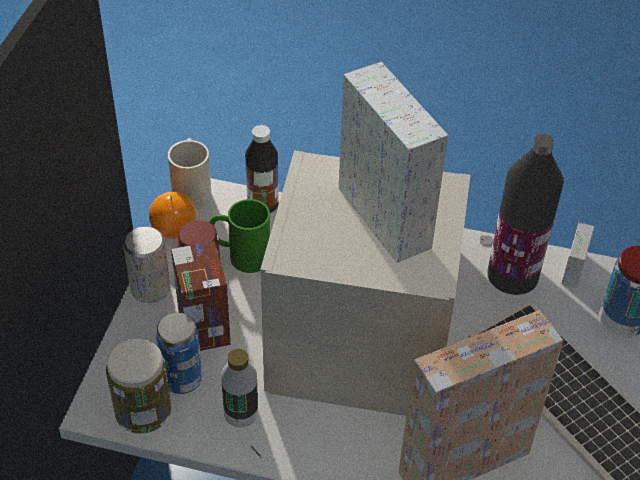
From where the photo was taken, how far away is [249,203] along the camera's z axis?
1858 mm

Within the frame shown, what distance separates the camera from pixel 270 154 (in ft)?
6.197

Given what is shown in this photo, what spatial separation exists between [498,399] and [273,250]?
0.366 metres

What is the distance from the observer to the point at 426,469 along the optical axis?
1536 mm

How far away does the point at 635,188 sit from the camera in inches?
127.38

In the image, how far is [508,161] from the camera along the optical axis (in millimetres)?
3301

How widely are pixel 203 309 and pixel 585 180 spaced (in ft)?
6.053

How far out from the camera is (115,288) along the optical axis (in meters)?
2.186

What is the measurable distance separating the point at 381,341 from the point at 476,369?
0.642ft

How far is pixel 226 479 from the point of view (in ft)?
8.416

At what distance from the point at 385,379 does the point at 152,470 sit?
1104 mm

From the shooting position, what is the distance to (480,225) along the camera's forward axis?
10.246ft

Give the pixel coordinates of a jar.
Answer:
(138, 386)

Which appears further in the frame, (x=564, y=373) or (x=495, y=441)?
(x=564, y=373)

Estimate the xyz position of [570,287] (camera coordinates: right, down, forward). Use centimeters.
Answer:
(42.5, 8.0, 188.2)

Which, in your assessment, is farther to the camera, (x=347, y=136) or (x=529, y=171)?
(x=529, y=171)

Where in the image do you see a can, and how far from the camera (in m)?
(147, 264), 1.764 m

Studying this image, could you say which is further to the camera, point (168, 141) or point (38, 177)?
point (168, 141)

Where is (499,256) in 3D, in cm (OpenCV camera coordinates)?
(29.5, 2.7, 182.5)
